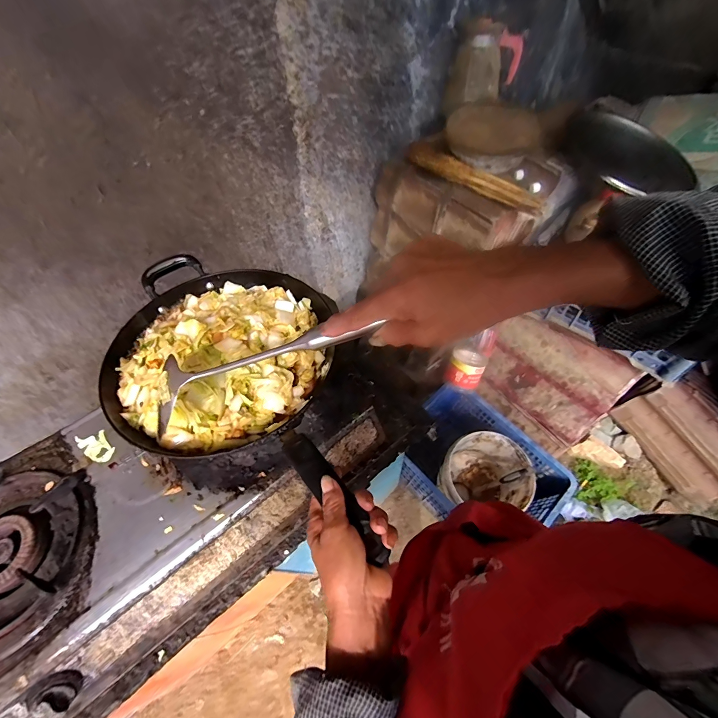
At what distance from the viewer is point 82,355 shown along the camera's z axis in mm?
819

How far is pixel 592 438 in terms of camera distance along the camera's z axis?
4.305 feet

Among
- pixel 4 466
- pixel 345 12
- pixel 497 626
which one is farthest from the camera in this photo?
pixel 345 12

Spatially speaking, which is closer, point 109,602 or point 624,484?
point 109,602

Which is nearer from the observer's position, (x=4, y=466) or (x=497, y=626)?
(x=497, y=626)

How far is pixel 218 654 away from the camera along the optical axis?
1077 mm

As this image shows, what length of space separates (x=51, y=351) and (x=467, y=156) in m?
1.08

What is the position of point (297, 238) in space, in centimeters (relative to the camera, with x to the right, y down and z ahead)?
(-17.9, -35.3, 100.9)

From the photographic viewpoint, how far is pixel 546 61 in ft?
4.25

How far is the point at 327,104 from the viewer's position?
0.82 m

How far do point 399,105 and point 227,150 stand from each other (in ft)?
1.70

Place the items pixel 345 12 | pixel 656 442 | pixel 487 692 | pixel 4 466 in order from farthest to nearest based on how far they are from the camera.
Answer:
pixel 656 442 → pixel 345 12 → pixel 4 466 → pixel 487 692

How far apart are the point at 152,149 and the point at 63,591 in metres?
0.74

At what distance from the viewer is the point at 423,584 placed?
42.5 cm

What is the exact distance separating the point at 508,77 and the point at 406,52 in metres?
0.29

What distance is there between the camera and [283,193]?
890mm

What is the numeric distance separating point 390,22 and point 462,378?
3.101 ft

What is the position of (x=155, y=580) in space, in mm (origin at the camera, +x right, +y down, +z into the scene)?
(-285, 311, 483)

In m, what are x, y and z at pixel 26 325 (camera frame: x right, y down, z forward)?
(-0.683, -0.068, 0.708)

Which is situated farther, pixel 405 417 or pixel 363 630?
pixel 405 417

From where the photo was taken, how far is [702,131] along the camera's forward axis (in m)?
0.88

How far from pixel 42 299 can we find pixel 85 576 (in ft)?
1.76

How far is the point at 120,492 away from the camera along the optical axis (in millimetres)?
541
